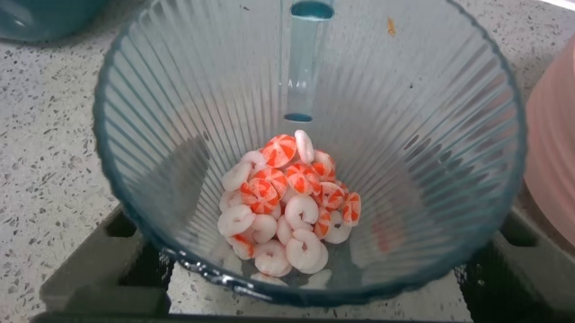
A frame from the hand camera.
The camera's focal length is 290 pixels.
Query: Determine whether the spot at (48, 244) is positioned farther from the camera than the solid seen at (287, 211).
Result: yes
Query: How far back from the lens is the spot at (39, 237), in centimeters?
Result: 14.6 cm
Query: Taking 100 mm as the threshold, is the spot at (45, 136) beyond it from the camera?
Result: yes
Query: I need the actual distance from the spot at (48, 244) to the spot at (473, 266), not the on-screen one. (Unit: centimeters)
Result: 18.4 cm
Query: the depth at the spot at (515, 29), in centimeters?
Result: 22.8 cm
